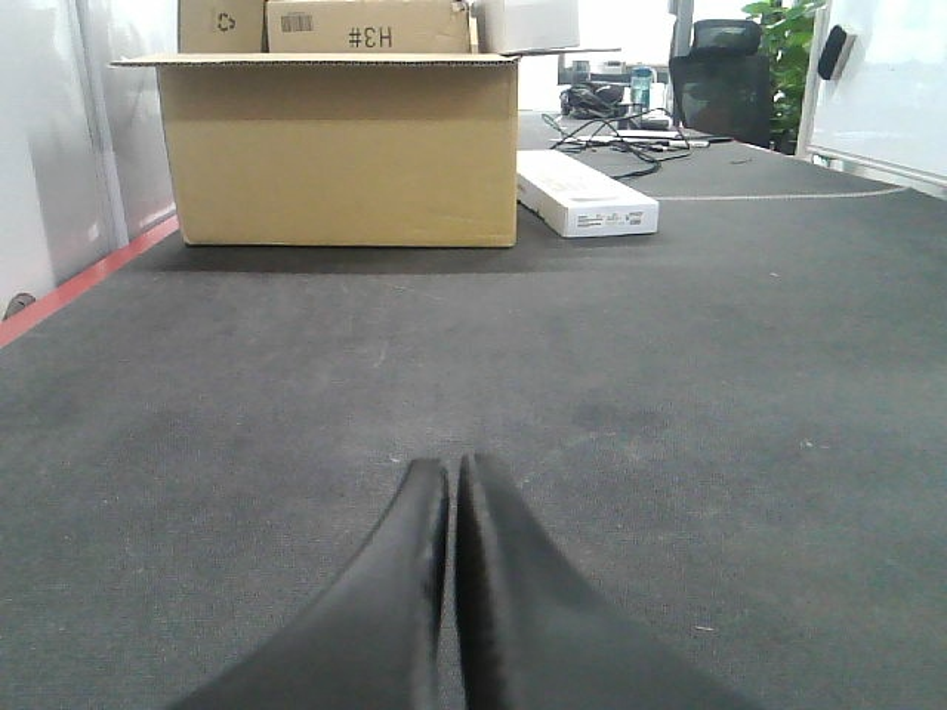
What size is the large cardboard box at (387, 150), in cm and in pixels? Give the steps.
Real span ≈ 44.0 cm
Edges: (167, 150), (515, 150)
Span in pixels = 515 - 167 = 348 px
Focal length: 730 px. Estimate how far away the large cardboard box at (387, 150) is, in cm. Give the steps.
Depth = focal length × real span / span in pixels = 730 × 44.0 / 348 = 92.3 cm
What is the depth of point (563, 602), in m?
0.076
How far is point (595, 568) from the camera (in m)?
0.374
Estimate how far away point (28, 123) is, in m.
0.834
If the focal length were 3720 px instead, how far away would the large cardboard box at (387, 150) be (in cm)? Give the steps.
Depth = focal length × real span / span in pixels = 3720 × 44.0 / 348 = 470.3 cm
